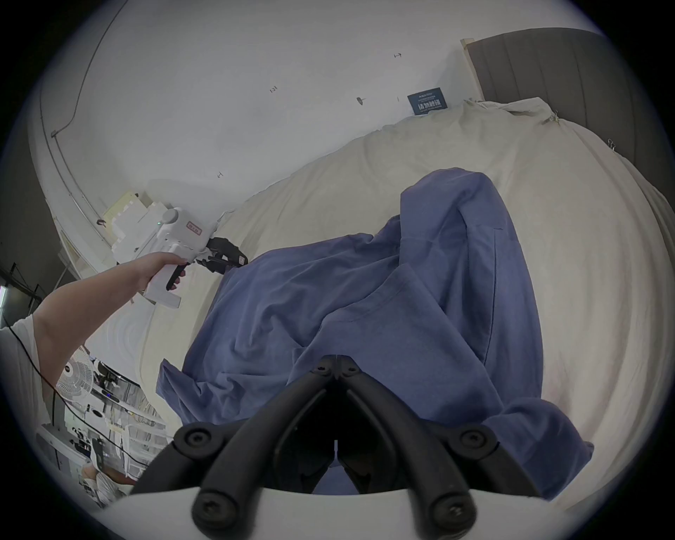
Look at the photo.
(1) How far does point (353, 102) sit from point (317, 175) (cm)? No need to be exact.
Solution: 51 centimetres
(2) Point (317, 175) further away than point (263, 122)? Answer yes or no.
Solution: no
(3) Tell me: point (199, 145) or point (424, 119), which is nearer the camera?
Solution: point (424, 119)
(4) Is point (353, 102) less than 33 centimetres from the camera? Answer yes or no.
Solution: no
